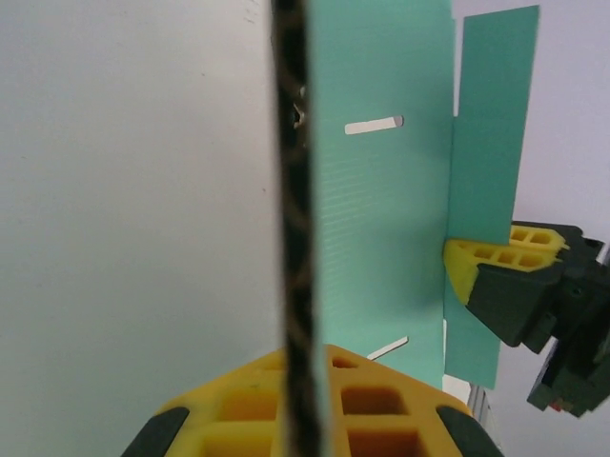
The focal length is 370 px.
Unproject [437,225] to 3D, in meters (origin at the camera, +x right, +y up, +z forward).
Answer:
(0.074, 0.002, 0.203)

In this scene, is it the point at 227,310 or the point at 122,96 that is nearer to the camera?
the point at 122,96

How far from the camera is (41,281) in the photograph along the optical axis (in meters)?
0.149

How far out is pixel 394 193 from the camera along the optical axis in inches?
7.16

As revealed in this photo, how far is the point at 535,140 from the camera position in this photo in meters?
0.612

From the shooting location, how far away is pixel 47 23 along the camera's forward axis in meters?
0.177

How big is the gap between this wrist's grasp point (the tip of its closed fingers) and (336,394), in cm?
2.6

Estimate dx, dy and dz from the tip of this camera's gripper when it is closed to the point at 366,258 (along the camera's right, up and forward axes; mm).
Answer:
(29, 20, 87)

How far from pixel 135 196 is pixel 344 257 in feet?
0.369

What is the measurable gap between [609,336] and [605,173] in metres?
0.562

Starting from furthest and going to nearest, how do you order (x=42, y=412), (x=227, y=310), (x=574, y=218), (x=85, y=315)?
(x=574, y=218)
(x=227, y=310)
(x=85, y=315)
(x=42, y=412)

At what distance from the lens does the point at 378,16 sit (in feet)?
0.511

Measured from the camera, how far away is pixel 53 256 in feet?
0.507

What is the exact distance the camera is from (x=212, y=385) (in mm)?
72

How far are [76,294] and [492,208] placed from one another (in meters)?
0.201

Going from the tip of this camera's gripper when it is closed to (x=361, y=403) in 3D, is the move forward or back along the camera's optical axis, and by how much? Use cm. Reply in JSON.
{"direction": "back", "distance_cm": 2.2}

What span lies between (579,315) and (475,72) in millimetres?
121

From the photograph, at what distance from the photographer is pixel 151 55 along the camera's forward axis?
0.227m

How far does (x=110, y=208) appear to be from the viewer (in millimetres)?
181

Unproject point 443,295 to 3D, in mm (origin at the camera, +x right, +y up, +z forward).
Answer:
(84, -40, 221)

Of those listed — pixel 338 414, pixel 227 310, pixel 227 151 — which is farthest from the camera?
pixel 227 151

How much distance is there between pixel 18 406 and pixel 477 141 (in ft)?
0.743

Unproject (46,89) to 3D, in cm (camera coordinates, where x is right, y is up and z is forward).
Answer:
(-11.7, 6.4, 16.9)

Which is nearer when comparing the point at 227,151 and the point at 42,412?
the point at 42,412

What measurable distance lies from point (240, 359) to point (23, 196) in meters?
0.142

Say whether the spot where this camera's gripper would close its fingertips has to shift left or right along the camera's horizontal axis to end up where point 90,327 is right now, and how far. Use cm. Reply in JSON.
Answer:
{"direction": "left", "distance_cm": 9.3}

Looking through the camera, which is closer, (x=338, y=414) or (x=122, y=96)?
(x=338, y=414)
